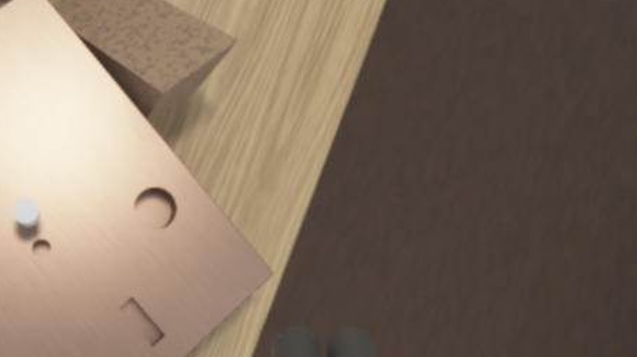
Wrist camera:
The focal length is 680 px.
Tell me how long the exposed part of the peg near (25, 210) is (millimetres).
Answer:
roughly 34 millimetres
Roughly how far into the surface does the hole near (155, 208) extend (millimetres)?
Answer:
roughly 22 millimetres
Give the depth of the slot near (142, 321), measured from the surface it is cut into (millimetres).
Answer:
roughly 10 millimetres
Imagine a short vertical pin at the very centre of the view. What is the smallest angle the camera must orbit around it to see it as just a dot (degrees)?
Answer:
roughly 23°
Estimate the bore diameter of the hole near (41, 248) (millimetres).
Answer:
roughly 10 millimetres
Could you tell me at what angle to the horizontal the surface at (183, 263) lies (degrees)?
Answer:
roughly 0°
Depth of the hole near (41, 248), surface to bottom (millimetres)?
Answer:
roughly 16 millimetres
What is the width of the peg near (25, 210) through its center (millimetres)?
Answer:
roughly 13 millimetres
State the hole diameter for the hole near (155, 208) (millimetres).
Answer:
roughly 25 millimetres
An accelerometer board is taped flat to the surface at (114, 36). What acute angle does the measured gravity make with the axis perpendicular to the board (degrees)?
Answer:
roughly 48°
